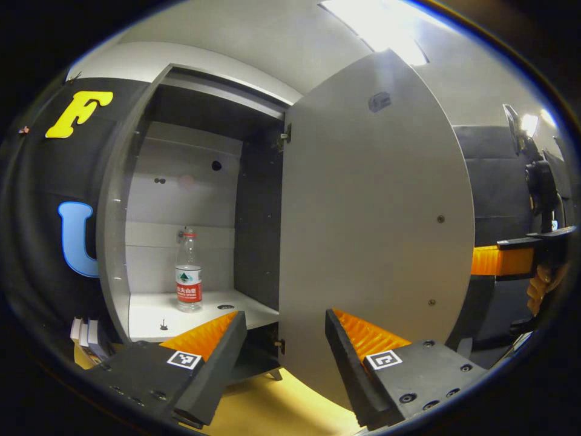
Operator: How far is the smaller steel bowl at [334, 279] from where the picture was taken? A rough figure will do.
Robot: I don't see any smaller steel bowl in this image.
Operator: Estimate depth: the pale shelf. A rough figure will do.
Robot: 36 centimeters from the camera.
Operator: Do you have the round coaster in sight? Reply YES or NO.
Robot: NO
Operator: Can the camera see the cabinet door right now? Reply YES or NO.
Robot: YES
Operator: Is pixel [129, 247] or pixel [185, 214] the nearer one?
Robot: That would be pixel [129, 247].
